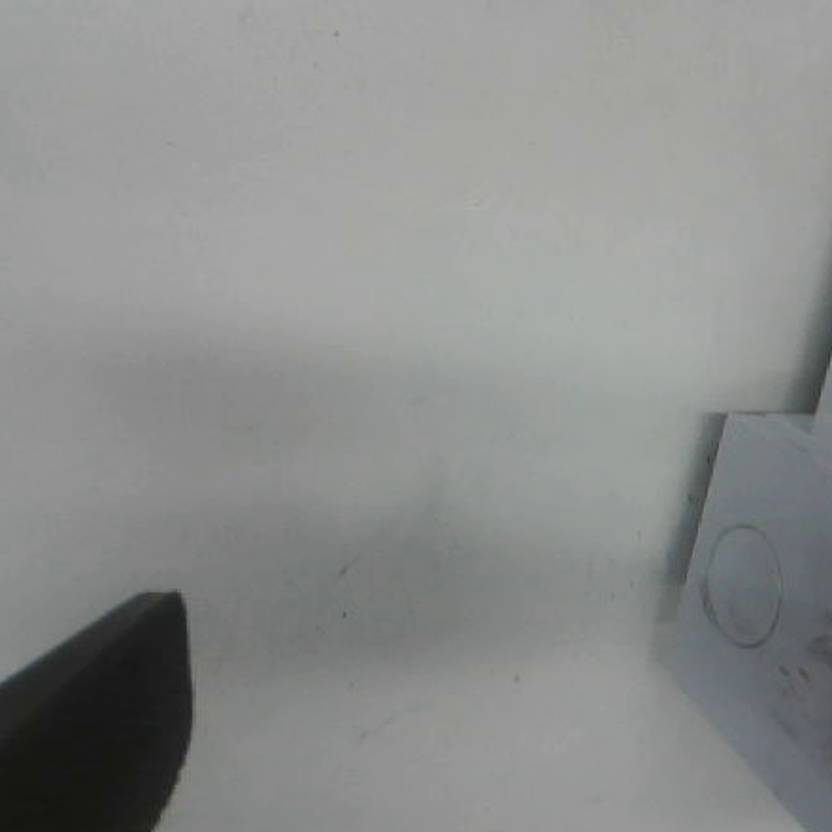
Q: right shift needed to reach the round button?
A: Yes.
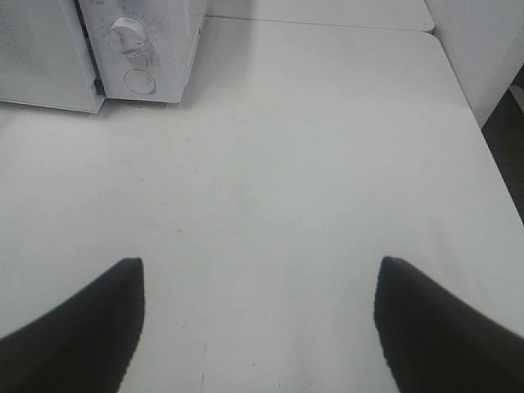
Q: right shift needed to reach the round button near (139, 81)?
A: No.
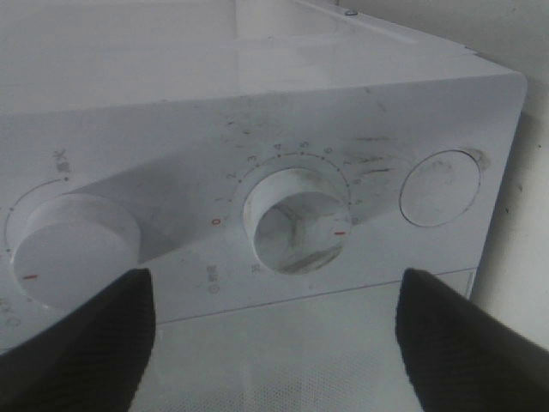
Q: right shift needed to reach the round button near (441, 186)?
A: Yes.
